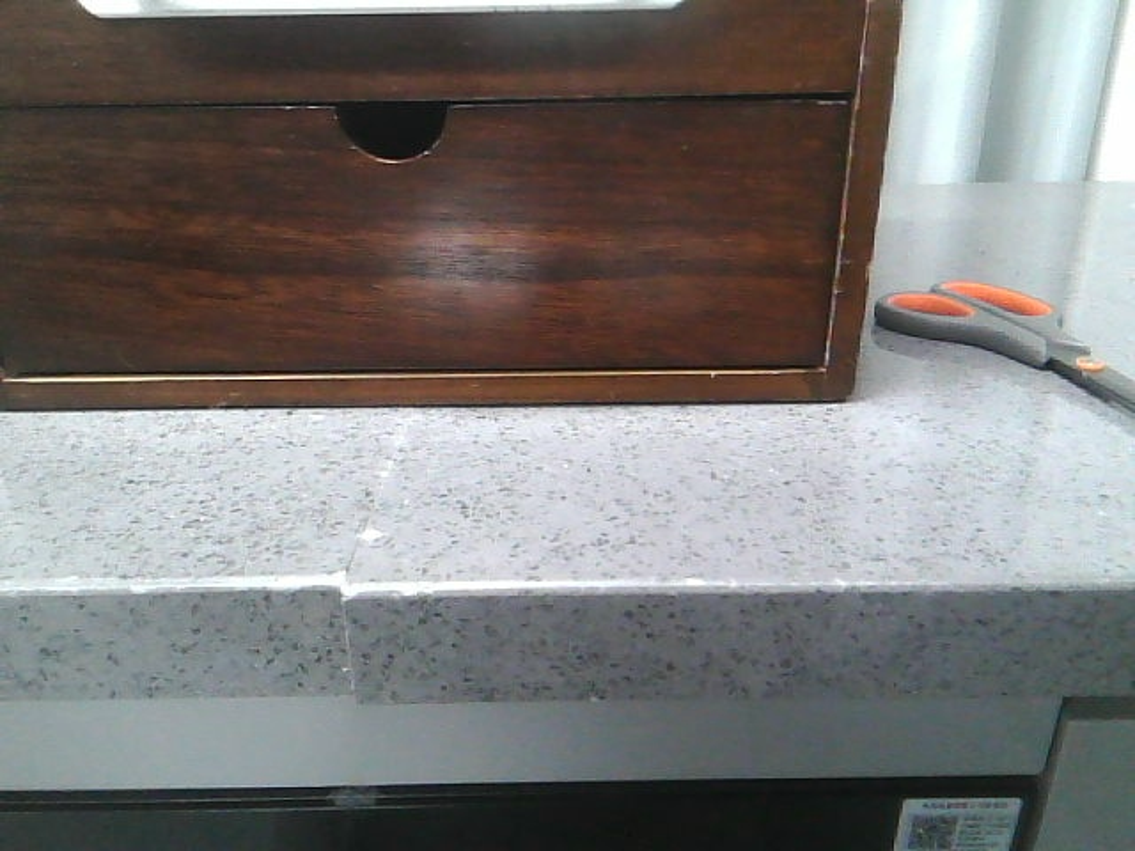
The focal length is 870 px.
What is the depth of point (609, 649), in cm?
24.5
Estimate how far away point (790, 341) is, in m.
0.34
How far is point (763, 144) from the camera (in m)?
0.31
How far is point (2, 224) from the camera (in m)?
0.32
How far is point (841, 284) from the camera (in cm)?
32.8
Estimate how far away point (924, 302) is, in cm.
44.4
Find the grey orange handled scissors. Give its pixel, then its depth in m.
(946, 311), 0.434 m
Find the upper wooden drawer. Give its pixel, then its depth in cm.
(52, 52), 30.0 cm
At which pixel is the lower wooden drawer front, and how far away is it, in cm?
(139, 240), 32.5 cm
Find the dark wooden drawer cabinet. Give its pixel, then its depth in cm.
(683, 206), 31.8 cm
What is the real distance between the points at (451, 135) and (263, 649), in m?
0.18
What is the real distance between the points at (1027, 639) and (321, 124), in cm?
28.0
